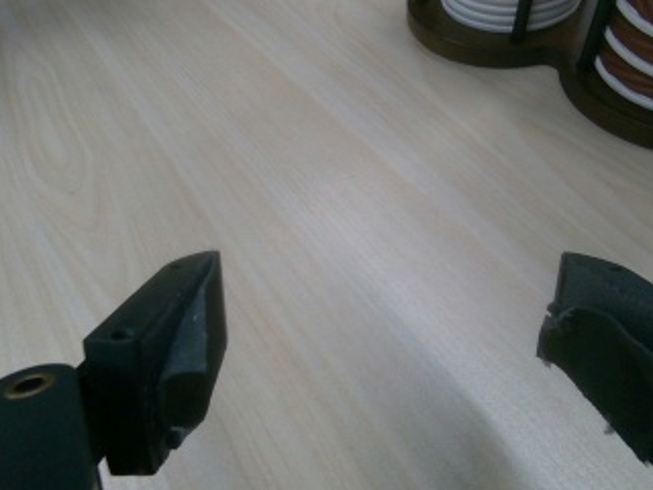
Camera distance of pixel x=92, y=284? Roughly is fine.
Answer:
roughly 8 inches
Pixel x=223, y=54 is it farther from camera than pixel x=147, y=464?
Answer:
yes
What's nearer the camera in this picture, pixel x=174, y=239 or pixel x=300, y=346?
Answer:
pixel x=300, y=346
Could you estimate how far pixel x=41, y=43 is from the camera? Roughly is fine.
Answer:
roughly 12 inches
Please tell me the depth of pixel x=298, y=156 as seen from the camera. Roughly is fine.
Answer:
roughly 8 inches
How far is pixel x=92, y=284 to pixel x=223, y=54? Roughly is fine.
Answer:
roughly 6 inches
